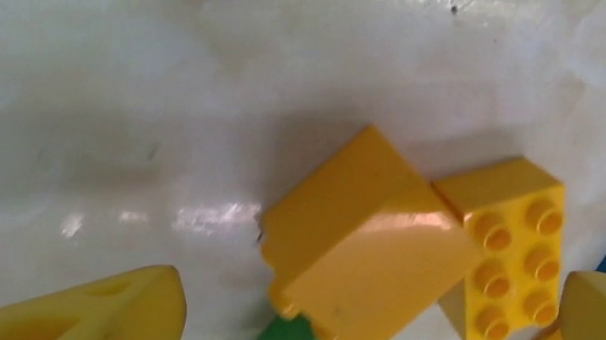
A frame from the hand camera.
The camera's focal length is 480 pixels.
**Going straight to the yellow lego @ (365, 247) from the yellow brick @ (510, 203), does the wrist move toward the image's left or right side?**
left

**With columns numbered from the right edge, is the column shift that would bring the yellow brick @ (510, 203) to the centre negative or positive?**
positive

